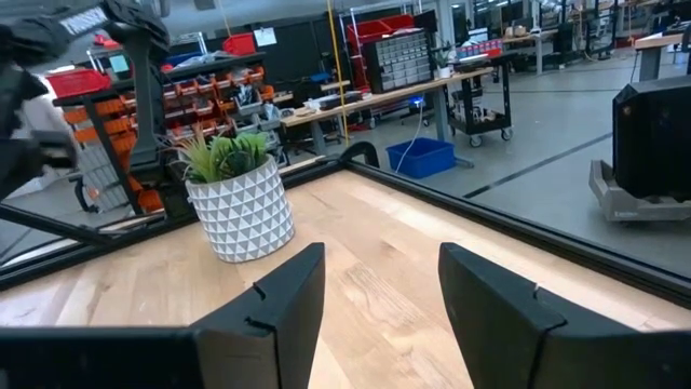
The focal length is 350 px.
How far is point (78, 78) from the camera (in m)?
2.08
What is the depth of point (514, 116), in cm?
388.7
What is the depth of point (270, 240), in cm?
50.0
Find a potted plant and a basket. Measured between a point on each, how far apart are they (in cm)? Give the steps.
Potted plant: pixel (233, 184), depth ≈ 45.5 cm
Basket: pixel (239, 44), depth ≈ 215.4 cm
Offset in the image plane ≈ 105.6 cm
Depth offset = 215.4 − 45.5 = 169.9 cm
Straight-line distance = √(offset in the image plane² + depth offset²) = √(105.6² + 169.9²) = 200.0 cm
